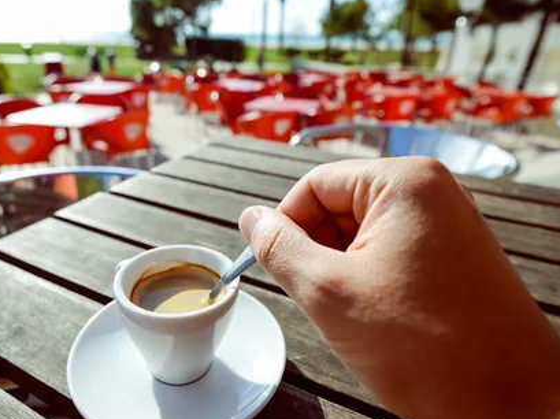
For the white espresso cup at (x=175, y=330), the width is six centimetres.
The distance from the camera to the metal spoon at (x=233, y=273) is twenty-eight centimetres.
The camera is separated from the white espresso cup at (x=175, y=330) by twenty-four centimetres.
